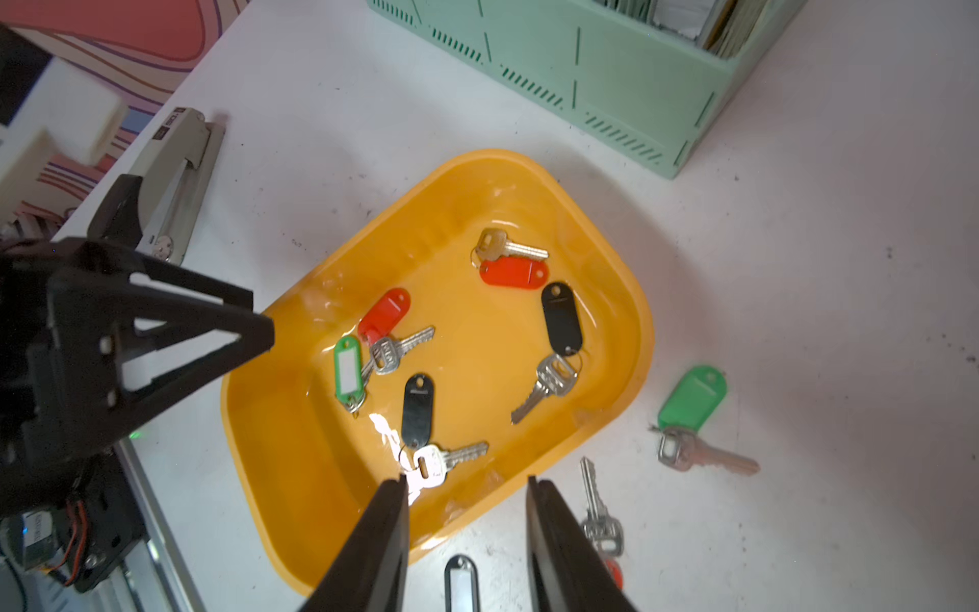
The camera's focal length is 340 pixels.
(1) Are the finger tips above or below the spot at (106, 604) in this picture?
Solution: Above
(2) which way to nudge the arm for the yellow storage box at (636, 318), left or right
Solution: Right!
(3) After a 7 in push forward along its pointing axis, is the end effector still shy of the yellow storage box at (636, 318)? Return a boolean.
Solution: False
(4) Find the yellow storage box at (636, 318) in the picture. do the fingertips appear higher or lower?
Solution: Lower
